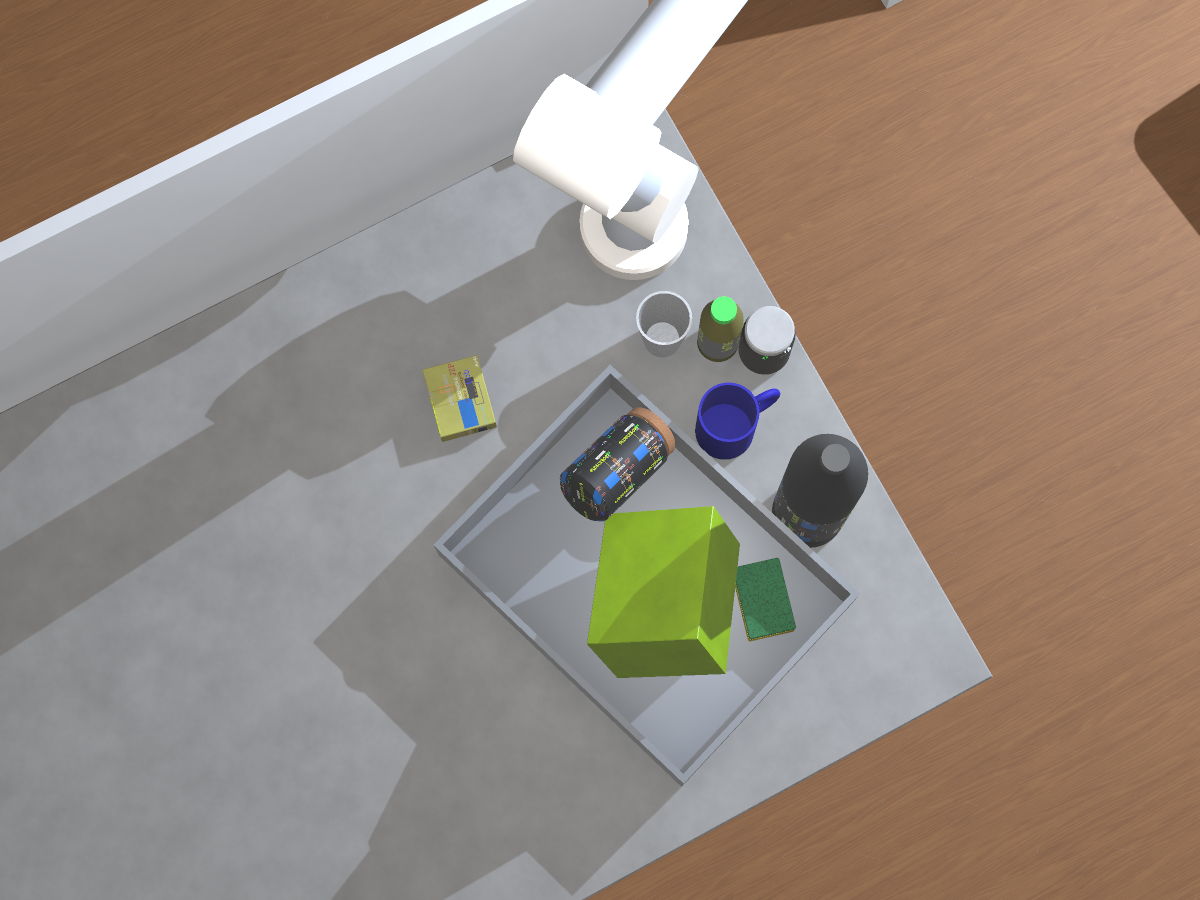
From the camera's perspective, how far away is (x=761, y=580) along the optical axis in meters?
2.393

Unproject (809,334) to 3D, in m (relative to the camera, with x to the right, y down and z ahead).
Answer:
(0.360, -0.198, 3.468)

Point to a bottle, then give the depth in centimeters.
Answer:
[720,329], 236.9 centimeters

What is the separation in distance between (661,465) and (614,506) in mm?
86

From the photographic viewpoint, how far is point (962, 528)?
11.136 feet

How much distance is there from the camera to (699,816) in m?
2.365

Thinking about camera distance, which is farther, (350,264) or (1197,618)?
(1197,618)

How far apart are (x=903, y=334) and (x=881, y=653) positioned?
1.165 meters

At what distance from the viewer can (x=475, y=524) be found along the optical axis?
2430 millimetres

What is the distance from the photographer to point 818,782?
10.844ft

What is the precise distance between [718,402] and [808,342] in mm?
1041

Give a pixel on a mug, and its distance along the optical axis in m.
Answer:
(730, 419), 2.463 m

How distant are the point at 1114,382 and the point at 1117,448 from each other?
11.5cm

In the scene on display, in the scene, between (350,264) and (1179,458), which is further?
(1179,458)

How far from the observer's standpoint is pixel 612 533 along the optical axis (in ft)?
7.670

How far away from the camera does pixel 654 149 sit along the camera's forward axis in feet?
6.663

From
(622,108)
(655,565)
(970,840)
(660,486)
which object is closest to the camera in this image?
(622,108)

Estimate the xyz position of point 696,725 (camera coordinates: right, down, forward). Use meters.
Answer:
(0.114, 0.325, 2.385)

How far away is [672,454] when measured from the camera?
2.455 metres
